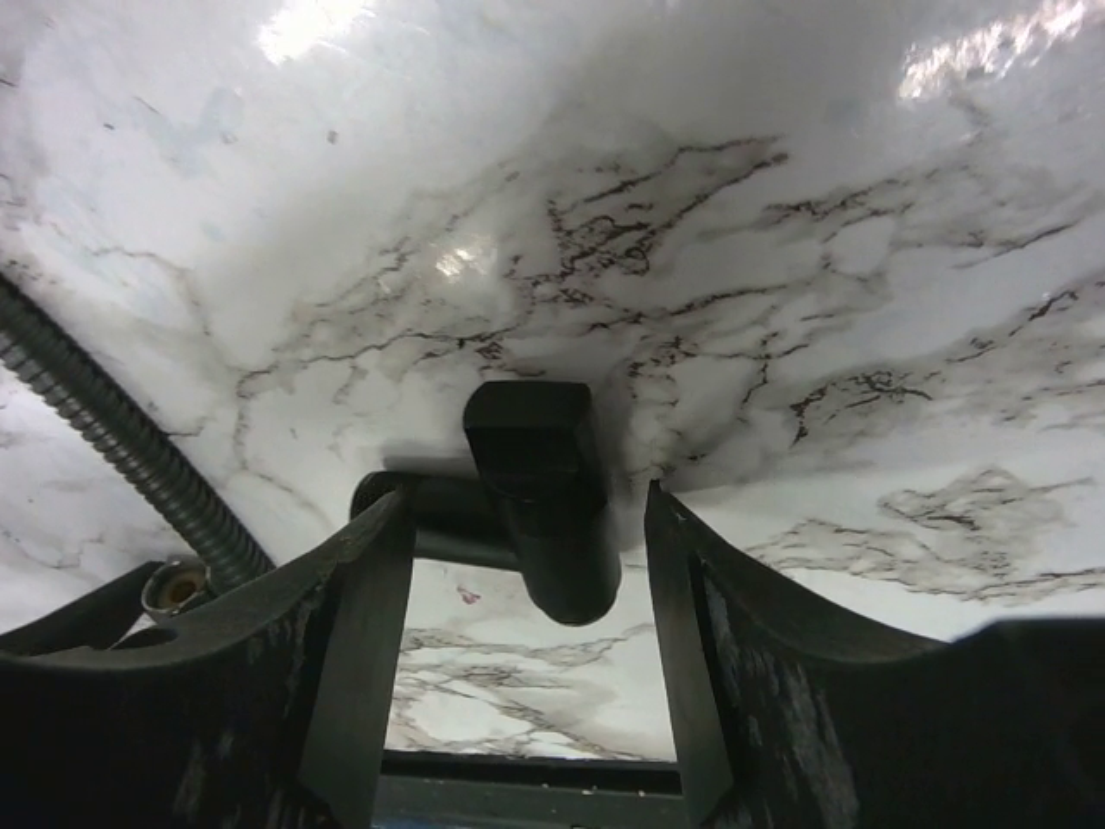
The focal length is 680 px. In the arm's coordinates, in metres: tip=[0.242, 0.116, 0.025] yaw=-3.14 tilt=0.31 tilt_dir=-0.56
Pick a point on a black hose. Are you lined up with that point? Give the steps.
Black hose: at (40, 353)
Spot straight below the gripper: (529, 507)
Error right in the picture ≈ -0.124 m
Error up in the picture ≈ 0.019 m
Picture right, in the arm's axes = (cos(yaw), sin(yaw)) = (cos(-3.14), sin(-3.14)) = (-1.000, -0.002)
Picture up, in the arm's axes = (-sin(yaw), cos(yaw)) = (0.002, -1.000)
Move = error right × picture right + error up × picture up = -0.124 × (-1.000, -0.002) + 0.019 × (0.002, -1.000) = (0.124, -0.019) m
Goal = tip + move = (0.242, 0.116) + (0.124, -0.019) = (0.366, 0.097) m
Length of the move = √(0.124² + (-0.019)²) = 0.125 m
Lined up (within 0.02 m)? 0.125 ≥ 0.02, so no
